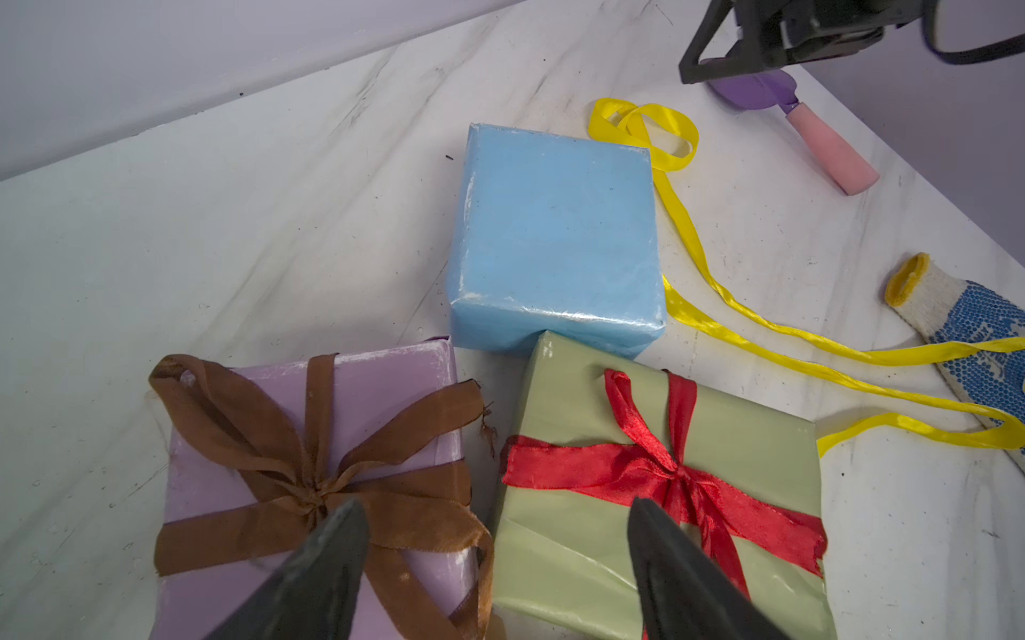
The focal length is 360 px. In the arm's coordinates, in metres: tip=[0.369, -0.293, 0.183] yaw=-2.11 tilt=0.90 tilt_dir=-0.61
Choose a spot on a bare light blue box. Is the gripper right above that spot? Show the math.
Bare light blue box: at (554, 238)
Where the gripper would land: (484, 500)
Error right in the picture ≈ 0.039 m
Error up in the picture ≈ 0.140 m
Picture right, in the arm's axes = (cos(yaw), sin(yaw)) = (cos(-2.11), sin(-2.11)) = (-0.513, -0.858)
Picture up, in the arm's axes = (-sin(yaw), cos(yaw)) = (0.858, -0.513)
Move = error right × picture right + error up × picture up = 0.039 × (-0.513, -0.858) + 0.140 × (0.858, -0.513) = (0.100, -0.105) m
Goal = tip + move = (0.369, -0.293) + (0.100, -0.105) = (0.469, -0.398) m
Length of the move = √(0.100² + (-0.105)²) = 0.145 m
Lined up (within 0.02 m)? 0.145 ≥ 0.02, so no
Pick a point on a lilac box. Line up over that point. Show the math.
Lilac box: at (382, 388)
Where the gripper would land: (484, 500)
Error right in the picture ≈ -0.056 m
Error up in the picture ≈ 0.050 m
Picture right, in the arm's axes = (cos(yaw), sin(yaw)) = (cos(-2.11), sin(-2.11)) = (-0.513, -0.858)
Picture up, in the arm's axes = (-sin(yaw), cos(yaw)) = (0.858, -0.513)
Move = error right × picture right + error up × picture up = -0.056 × (-0.513, -0.858) + 0.050 × (0.858, -0.513) = (0.072, 0.022) m
Goal = tip + move = (0.369, -0.293) + (0.072, 0.022) = (0.441, -0.271) m
Length of the move = √(0.072² + 0.022²) = 0.075 m
Lined up before moving (within 0.02 m)? 0.075 ≥ 0.02, so no
